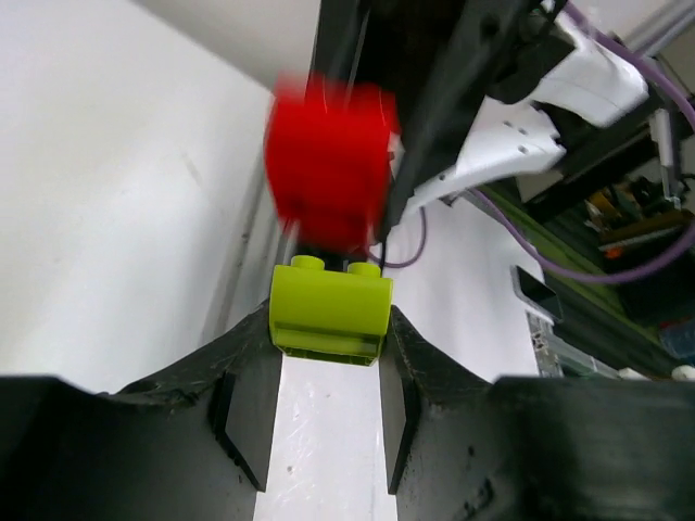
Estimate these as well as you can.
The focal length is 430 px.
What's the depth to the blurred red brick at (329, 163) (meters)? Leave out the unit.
0.111
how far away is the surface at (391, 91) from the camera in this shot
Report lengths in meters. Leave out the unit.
0.197
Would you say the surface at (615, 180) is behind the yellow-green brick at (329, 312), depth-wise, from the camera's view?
yes
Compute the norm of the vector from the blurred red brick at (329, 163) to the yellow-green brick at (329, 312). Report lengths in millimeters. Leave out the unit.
39
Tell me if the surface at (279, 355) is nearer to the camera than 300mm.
yes
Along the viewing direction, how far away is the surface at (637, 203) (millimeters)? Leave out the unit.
4492
